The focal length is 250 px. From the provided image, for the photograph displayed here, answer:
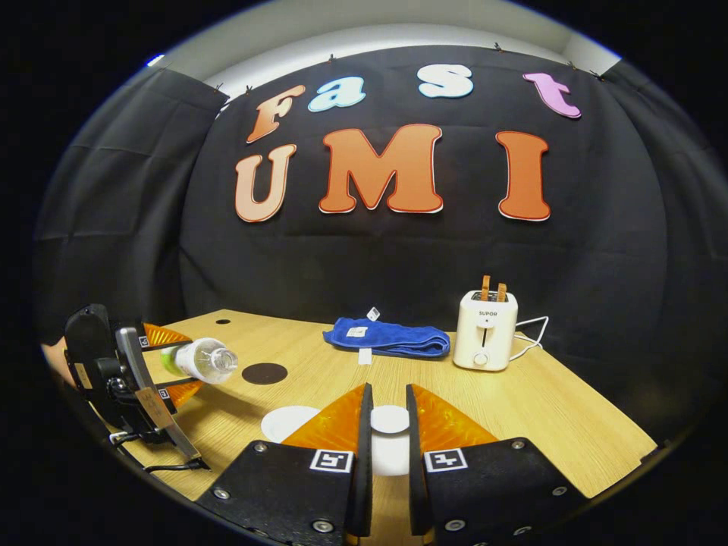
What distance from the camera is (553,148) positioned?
0.434 metres

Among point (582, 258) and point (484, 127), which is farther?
point (484, 127)

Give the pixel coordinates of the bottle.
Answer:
(201, 361)

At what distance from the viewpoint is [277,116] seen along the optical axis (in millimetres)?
765

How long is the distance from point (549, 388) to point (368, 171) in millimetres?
763

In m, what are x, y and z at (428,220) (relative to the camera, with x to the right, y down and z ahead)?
(0.172, -0.164, 0.628)

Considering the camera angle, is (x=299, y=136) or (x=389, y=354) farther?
(x=299, y=136)

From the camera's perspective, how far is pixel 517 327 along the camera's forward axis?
0.584 metres

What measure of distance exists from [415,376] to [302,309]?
19.31 inches

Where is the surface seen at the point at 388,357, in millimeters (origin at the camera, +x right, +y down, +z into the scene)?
(55, 225, 536)

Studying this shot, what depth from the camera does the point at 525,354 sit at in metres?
0.460

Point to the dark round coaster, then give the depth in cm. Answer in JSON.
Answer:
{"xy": [264, 372], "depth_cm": 43.4}

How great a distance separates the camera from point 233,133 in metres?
0.857

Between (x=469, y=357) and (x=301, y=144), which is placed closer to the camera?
(x=469, y=357)

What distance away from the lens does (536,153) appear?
0.463 metres

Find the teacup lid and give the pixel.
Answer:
(389, 419)

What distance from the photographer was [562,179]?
44.5 centimetres

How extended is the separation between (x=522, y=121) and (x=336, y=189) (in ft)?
2.075

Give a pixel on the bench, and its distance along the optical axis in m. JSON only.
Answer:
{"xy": [543, 410], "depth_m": 0.239}

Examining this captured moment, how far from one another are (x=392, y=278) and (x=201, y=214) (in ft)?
3.133

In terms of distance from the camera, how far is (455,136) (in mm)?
554
